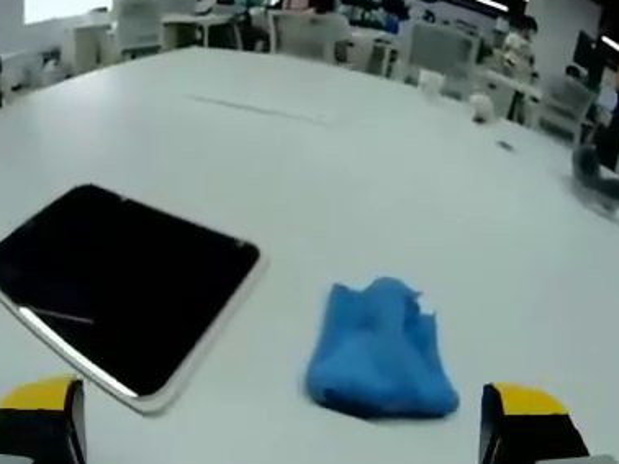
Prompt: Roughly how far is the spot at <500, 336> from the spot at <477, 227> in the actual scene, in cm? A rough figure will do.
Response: 17 cm

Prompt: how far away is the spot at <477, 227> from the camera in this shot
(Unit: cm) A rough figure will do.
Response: 38 cm

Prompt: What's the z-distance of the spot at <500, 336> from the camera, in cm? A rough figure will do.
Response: 25 cm

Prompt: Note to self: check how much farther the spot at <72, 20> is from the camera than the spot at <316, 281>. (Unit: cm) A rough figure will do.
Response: 314 cm

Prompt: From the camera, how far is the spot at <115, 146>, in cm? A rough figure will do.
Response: 41 cm

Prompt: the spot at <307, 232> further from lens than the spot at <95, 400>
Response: yes

